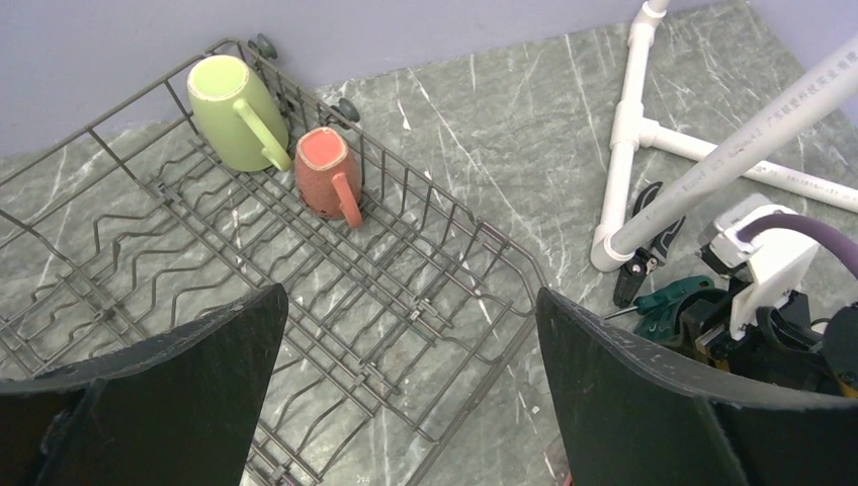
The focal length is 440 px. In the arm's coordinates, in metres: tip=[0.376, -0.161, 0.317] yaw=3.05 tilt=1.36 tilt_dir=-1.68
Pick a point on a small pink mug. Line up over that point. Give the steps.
Small pink mug: pixel (321, 172)
Going straight down, the gripper lands at: (394, 405)
Offset right in the picture ≈ -0.078 m
Offset up in the picture ≈ 0.189 m
Picture right, in the arm's axes = (cos(yaw), sin(yaw)) = (cos(3.05), sin(3.05)) = (-0.996, 0.091)
Picture up, in the arm's axes = (-sin(yaw), cos(yaw)) = (-0.091, -0.996)
Move = offset right * picture right + offset up * picture up = -0.078 * (-0.996, 0.091) + 0.189 * (-0.091, -0.996) = (0.060, -0.195) m
New position = tip + move = (0.376, -0.161) + (0.060, -0.195) = (0.436, -0.356) m
Length of the move = sqrt(0.060^2 + (-0.195)^2) = 0.204 m
Already lined up (within 0.02 m)? 0.204 >= 0.02, so no
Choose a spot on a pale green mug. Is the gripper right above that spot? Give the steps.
Pale green mug: pixel (228, 112)
Going straight down, the gripper lands at: (394, 405)
Offset right in the picture ≈ -0.171 m
Offset up in the picture ≈ 0.244 m
Picture right, in the arm's axes = (cos(yaw), sin(yaw)) = (cos(3.05), sin(3.05)) = (-0.996, 0.091)
Picture up, in the arm's axes = (-sin(yaw), cos(yaw)) = (-0.091, -0.996)
Move = offset right * picture right + offset up * picture up = -0.171 * (-0.996, 0.091) + 0.244 * (-0.091, -0.996) = (0.148, -0.259) m
New position = tip + move = (0.376, -0.161) + (0.148, -0.259) = (0.524, -0.420) m
Length of the move = sqrt(0.148^2 + (-0.259)^2) = 0.298 m
Lined up (within 0.02 m)? 0.298 >= 0.02, so no
